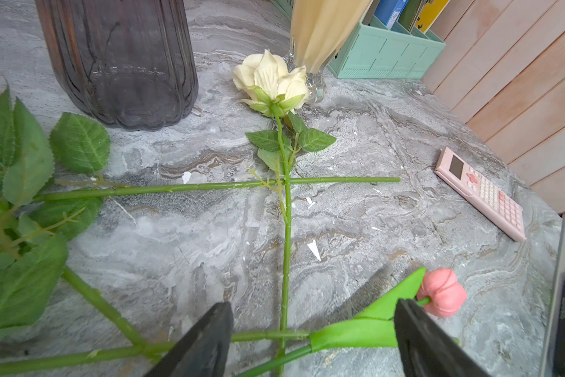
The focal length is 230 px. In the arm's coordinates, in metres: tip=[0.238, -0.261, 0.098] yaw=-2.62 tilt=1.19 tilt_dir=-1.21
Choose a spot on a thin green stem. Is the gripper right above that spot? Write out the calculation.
Thin green stem: pixel (297, 354)
Where the gripper would land: (269, 335)
Error right in the picture ≈ 0.017 m
Error up in the picture ≈ -0.010 m
Picture right, in the arm's axes = (cos(yaw), sin(yaw)) = (cos(-2.62), sin(-2.62)) = (-0.867, -0.498)
Picture up, in the arm's axes = (-sin(yaw), cos(yaw)) = (0.498, -0.867)
Move = error right · picture right + error up · picture up = 0.017 · (-0.867, -0.498) + (-0.010) · (0.498, -0.867) = (-0.020, 0.000) m
Goal = tip + move = (0.238, -0.261) + (-0.020, 0.000) = (0.218, -0.261) m
Length of the move = √((-0.020)² + 0.000²) = 0.02000 m
Lined up (within 0.02 m)? 0.02000 ≥ 0.02, so no
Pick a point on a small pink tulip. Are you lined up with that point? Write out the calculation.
Small pink tulip: pixel (440, 287)
Where the gripper would land: (269, 335)
Error right in the picture ≈ 0.146 m
Error up in the picture ≈ 0.037 m
Picture right, in the arm's axes = (cos(yaw), sin(yaw)) = (cos(-2.62), sin(-2.62)) = (-0.867, -0.498)
Picture up, in the arm's axes = (-sin(yaw), cos(yaw)) = (0.498, -0.867)
Move = error right · picture right + error up · picture up = 0.146 · (-0.867, -0.498) + 0.037 · (0.498, -0.867) = (-0.108, -0.105) m
Goal = tip + move = (0.238, -0.261) + (-0.108, -0.105) = (0.130, -0.366) m
Length of the move = √((-0.108)² + (-0.105)²) = 0.151 m
Lined up (within 0.02 m)? 0.151 ≥ 0.02, so no
